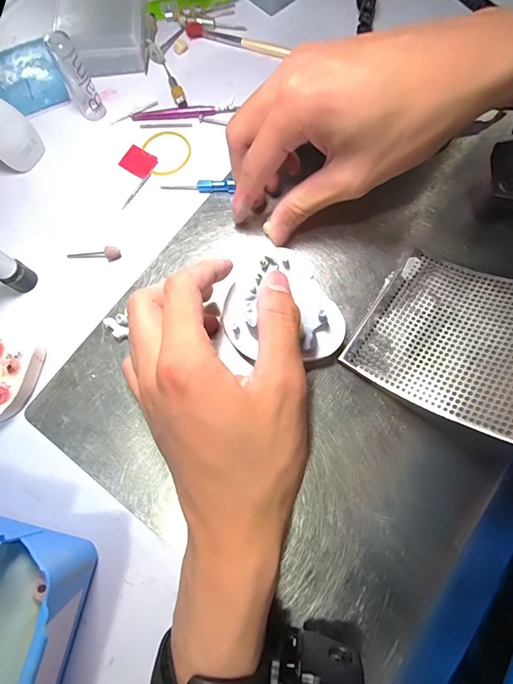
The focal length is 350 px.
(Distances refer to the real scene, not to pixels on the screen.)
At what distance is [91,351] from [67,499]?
0.093 metres

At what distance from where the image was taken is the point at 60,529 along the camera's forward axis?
209 millimetres

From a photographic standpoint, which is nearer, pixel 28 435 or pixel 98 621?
pixel 98 621

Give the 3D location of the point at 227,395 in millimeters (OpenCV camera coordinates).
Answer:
(-13, 24, 157)

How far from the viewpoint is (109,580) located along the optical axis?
204 millimetres

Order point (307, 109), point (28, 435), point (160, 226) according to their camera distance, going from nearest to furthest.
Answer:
point (307, 109)
point (28, 435)
point (160, 226)

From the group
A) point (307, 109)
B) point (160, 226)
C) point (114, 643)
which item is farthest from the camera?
point (160, 226)

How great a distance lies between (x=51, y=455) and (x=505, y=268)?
0.325m

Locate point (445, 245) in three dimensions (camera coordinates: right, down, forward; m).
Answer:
(0.133, -0.068, 0.247)

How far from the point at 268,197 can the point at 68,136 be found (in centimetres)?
18.2

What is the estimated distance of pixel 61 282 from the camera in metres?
0.259

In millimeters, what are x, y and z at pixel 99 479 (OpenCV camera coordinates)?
(-97, 85, 218)

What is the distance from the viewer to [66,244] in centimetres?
26.6

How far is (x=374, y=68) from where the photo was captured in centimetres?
16.6

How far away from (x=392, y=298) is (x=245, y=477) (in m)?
0.150

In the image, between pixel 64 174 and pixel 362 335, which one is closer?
pixel 362 335

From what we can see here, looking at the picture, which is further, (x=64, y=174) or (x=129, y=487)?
(x=64, y=174)

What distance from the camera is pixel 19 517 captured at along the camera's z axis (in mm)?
211

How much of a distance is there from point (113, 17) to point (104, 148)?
0.122m

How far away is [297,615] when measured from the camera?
0.639ft

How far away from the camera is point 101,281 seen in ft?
0.844

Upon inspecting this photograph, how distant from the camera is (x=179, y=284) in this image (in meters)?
0.177

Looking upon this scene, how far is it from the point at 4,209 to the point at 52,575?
270mm
